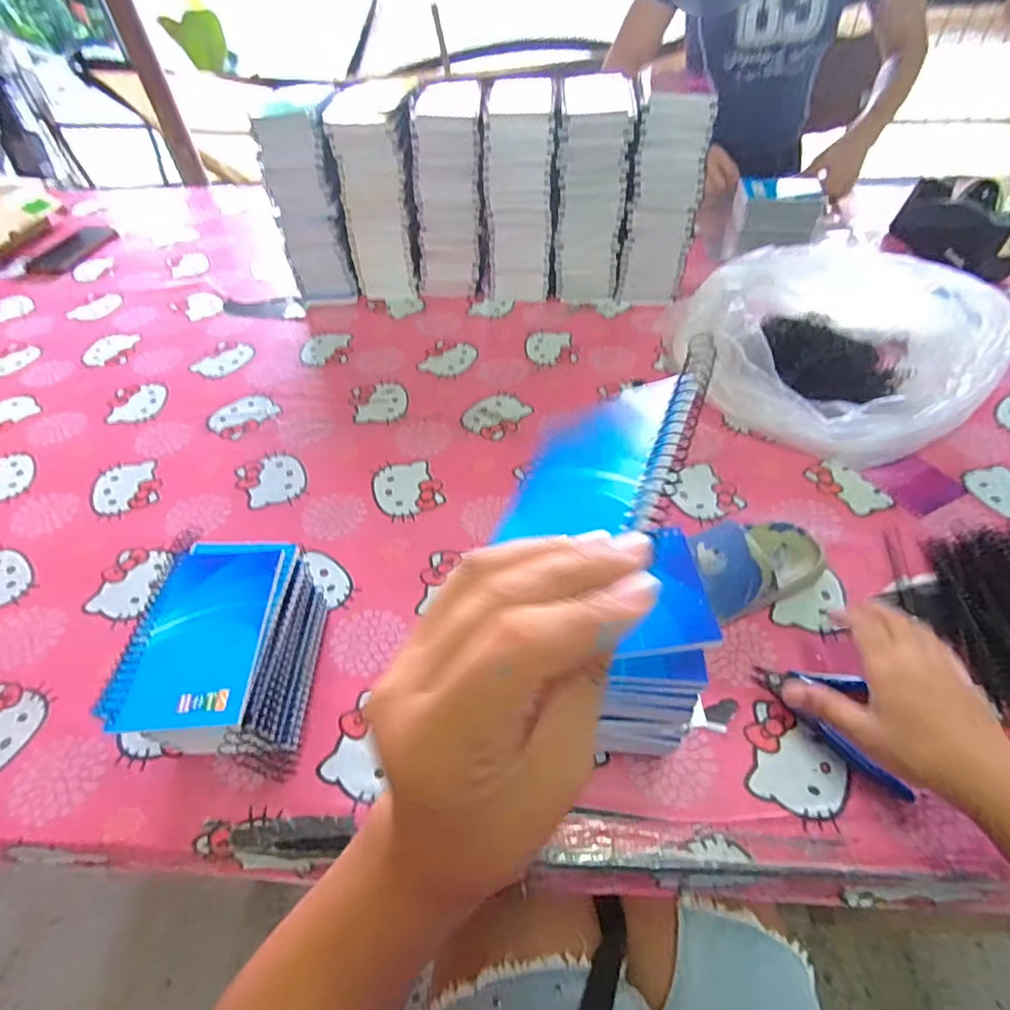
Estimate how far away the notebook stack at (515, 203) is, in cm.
78.1
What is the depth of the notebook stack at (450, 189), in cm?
80.3
